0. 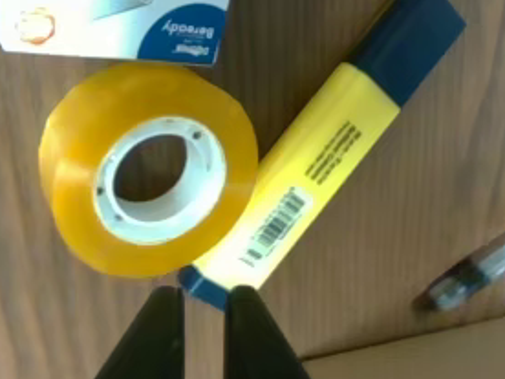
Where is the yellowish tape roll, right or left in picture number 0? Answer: Left
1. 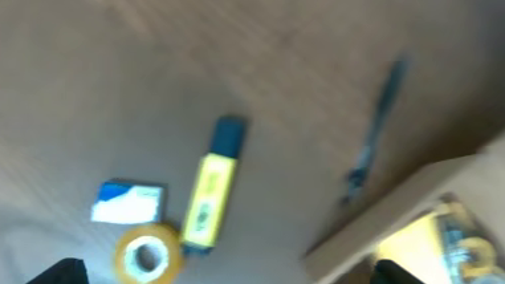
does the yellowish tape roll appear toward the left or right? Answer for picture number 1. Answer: Left
